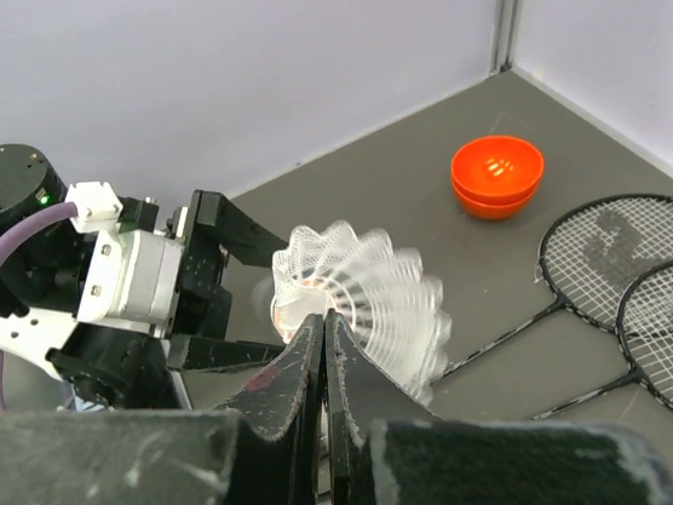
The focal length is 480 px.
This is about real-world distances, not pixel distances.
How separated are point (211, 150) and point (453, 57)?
462 millimetres

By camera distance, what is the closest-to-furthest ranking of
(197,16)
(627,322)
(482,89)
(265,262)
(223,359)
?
1. (223,359)
2. (265,262)
3. (627,322)
4. (197,16)
5. (482,89)

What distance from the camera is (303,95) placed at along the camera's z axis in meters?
0.764

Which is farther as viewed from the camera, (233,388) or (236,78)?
(236,78)

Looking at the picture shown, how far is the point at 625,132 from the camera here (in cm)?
72.1

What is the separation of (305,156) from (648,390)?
0.617m

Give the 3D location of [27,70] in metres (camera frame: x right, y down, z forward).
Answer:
(-0.367, -0.215, 0.560)

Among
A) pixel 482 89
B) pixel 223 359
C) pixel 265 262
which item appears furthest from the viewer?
pixel 482 89

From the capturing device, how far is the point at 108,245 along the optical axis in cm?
22.4

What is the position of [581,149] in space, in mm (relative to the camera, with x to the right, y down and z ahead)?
(370, -155, 712)

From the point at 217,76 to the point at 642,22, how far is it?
23.04 inches

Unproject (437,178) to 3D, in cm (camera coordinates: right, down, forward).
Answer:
(15.2, -11.1, 71.7)

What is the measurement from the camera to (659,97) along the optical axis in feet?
2.155

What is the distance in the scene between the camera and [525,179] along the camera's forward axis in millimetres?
601

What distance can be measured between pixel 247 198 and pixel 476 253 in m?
0.359

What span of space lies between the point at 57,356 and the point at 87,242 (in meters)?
0.205

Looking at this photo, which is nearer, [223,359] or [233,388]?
[223,359]

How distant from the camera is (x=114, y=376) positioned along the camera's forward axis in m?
0.442

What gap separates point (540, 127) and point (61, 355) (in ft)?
2.373

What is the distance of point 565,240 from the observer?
61.0 cm

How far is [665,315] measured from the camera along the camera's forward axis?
0.524m

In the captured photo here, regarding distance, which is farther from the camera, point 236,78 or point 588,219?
point 236,78

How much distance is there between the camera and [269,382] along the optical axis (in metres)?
0.091
